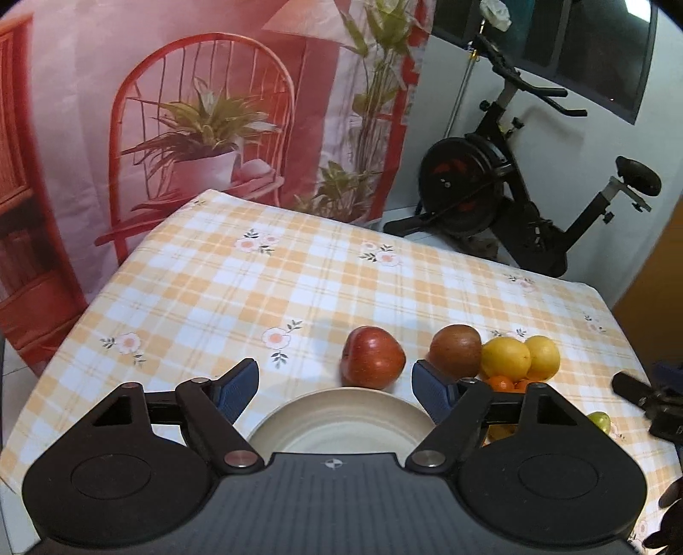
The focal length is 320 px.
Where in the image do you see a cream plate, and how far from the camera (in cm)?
[342, 421], 27.2 cm

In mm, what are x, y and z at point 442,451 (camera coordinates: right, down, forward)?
(24, 36, 62)

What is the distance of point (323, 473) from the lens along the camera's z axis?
5.6 cm

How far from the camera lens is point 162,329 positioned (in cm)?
32.0

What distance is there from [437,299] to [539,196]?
49.46 inches

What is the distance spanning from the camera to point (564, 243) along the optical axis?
1.007m

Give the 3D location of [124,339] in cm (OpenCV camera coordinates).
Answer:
(-23.4, 5.6, 29.6)

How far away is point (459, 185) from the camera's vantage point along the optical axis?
4.376ft

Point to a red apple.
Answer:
(372, 357)

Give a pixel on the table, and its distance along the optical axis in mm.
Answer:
(299, 273), 432 mm

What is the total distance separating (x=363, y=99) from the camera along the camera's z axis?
760 millimetres

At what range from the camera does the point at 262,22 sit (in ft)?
1.429

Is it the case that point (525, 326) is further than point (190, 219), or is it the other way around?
point (190, 219)

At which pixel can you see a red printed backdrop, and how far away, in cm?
(171, 106), 43.6 cm

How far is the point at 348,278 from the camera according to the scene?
0.439 metres

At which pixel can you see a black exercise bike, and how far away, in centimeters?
(512, 187), 114.2 centimeters

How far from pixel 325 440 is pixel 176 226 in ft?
1.310

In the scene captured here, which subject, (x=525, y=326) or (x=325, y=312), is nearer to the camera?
(x=325, y=312)

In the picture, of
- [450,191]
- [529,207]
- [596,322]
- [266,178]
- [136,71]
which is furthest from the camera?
[450,191]

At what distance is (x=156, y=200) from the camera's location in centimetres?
53.1

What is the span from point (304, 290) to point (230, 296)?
0.094m

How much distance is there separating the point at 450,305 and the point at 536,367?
157 mm

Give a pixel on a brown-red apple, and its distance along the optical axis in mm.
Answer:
(455, 350), 305 mm
